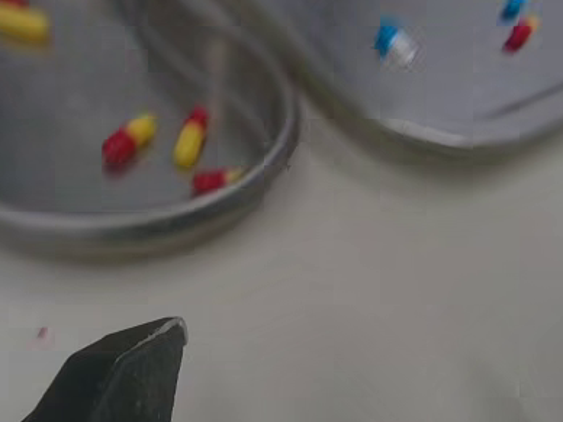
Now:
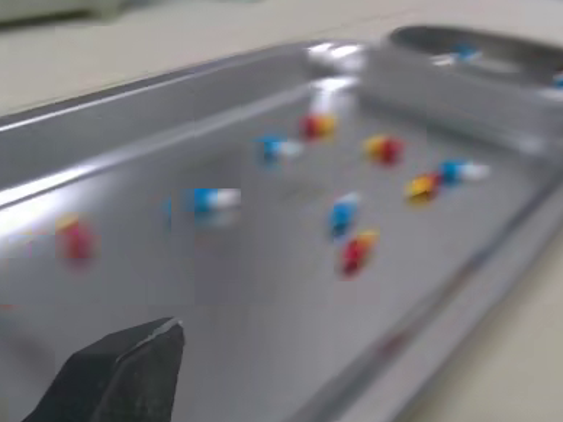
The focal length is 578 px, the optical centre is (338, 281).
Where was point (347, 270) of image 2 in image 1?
[507, 48]
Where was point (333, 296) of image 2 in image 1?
[494, 60]
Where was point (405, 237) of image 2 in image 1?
[557, 34]
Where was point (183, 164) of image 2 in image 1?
out of view
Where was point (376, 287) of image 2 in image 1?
[526, 64]
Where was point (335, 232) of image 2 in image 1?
[504, 15]
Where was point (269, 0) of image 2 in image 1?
out of view
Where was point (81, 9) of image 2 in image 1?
out of view
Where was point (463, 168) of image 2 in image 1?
out of view
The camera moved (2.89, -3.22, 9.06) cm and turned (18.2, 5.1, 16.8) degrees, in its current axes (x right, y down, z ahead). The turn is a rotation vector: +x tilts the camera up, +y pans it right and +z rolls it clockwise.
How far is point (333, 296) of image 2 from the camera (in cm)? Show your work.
Same point in image 1: (494, 60)
Lens distortion: small
Corrected for the turn = (494, 60) rotated by (-18.2, -5.1, -16.8) degrees = (393, 228)
Disparity in y = 228 - 296 = -68 px
Pixels from centre = 228 - 281 = -53 px
Depth = (focal length · move down - pixels from centre · move ahead) / disparity = (578 · (-3.22) - (-53) · 9.06) / (-68) = (-1861.16 - (-480.18)) / (-68) = -1380.98 / (-68) = 20.3 cm
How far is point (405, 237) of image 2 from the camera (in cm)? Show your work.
Same point in image 1: (557, 34)
Lens distortion: small
Corrected for the turn = (557, 34) rotated by (-18.2, -5.1, -16.8) degrees = (438, 193)
Disparity in y = 193 - 237 = -44 px
Pixels from centre = 193 - 281 = -88 px
Depth = (focal length · move down - pixels from centre · move ahead) / disparity = (578 · (-3.22) - (-88) · 9.06) / (-44) = (-1861.16 - (-797.28)) / (-44) = -1063.88 / (-44) = 24.2 cm
